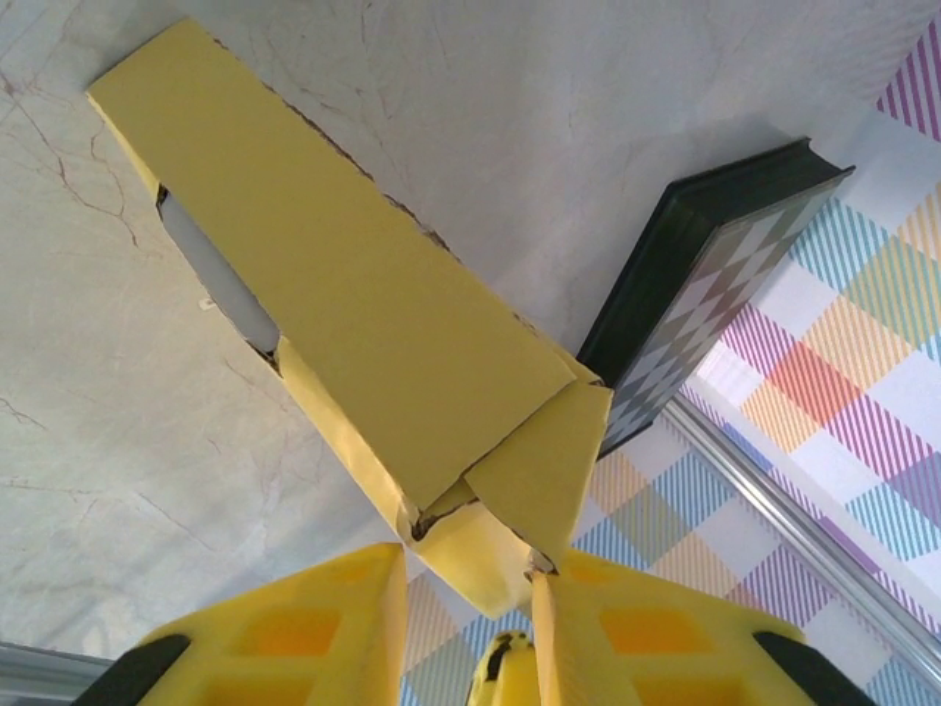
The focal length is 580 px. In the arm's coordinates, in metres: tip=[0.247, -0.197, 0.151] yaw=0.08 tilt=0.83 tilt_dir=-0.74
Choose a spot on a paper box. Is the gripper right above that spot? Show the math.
Paper box: pixel (465, 422)
Going straight down, the gripper lands at: (464, 570)
Error right in the image ≈ 0.011 m
Error up in the image ≈ 0.015 m
Image right, in the arm's axes = (cos(yaw), sin(yaw)) = (cos(0.08), sin(0.08)) = (0.997, 0.080)
Image up, in the arm's axes = (-sin(yaw), cos(yaw)) = (-0.080, 0.997)
Move = error right × image right + error up × image up = 0.011 × (0.997, 0.080) + 0.015 × (-0.080, 0.997) = (0.010, 0.016) m
Target = tip + move = (0.247, -0.197) + (0.010, 0.016) = (0.257, -0.181) m
Length of the move = √(0.010² + 0.016²) = 0.019 m
Lined up (within 0.02 m)? 0.019 < 0.02, so yes
